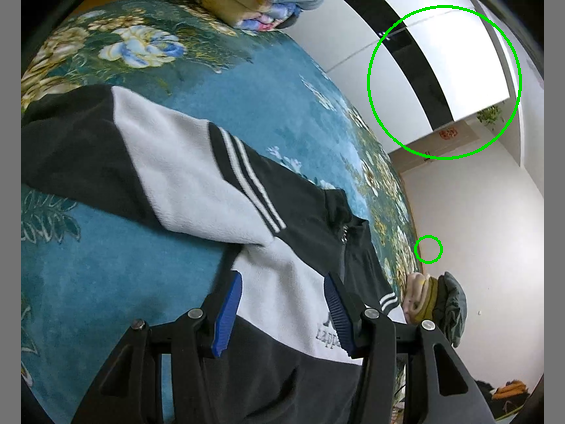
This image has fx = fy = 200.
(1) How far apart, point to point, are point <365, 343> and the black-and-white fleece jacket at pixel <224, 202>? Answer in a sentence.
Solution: Point <365, 343> and the black-and-white fleece jacket at pixel <224, 202> are 173mm apart.
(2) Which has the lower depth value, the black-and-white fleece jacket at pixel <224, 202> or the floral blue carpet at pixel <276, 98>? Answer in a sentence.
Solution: Weighing the black-and-white fleece jacket at pixel <224, 202> against the floral blue carpet at pixel <276, 98> for camera distance, the nearer is the black-and-white fleece jacket.
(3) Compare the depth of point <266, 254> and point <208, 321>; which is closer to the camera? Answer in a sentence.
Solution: Looking at point <266, 254> and point <208, 321>, the camera sits closer to point <208, 321>.
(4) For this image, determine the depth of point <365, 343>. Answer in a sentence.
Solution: Seen from the camera, point <365, 343> lies at a depth of 64mm.
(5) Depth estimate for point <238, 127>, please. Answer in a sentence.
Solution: Point <238, 127> is at a depth of 301mm.
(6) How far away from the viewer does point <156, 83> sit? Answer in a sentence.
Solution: Looking through the camera, point <156, 83> is about 203mm away.
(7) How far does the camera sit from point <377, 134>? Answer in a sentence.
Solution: Looking through the camera, point <377, 134> is about 1653mm away.
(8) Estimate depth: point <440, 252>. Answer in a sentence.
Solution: The photo places point <440, 252> at a depth of 1893mm.
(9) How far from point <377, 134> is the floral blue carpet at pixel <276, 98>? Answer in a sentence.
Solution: The straight-line distance between the floral blue carpet at pixel <276, 98> and point <377, 134> is 1642mm.
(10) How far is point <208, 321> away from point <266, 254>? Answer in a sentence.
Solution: The Euclidean distance from point <208, 321> to point <266, 254> measures 147mm.
